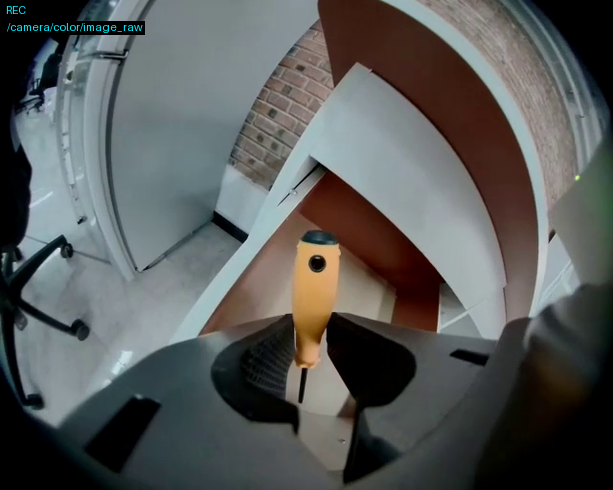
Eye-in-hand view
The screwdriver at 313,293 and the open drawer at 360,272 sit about 8.2 in from each other.
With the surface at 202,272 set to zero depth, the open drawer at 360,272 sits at -12.0 in.
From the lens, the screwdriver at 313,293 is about 3.4 in away.
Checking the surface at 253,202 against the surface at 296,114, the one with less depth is the surface at 296,114.
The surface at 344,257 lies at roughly 10.5 in from the camera.
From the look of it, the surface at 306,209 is 9.8 in from the camera.
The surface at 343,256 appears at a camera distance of 10.5 in.
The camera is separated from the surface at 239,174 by 25.9 in.
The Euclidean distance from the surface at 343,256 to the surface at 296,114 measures 24.1 in.
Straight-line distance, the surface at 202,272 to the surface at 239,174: 20.1 in.
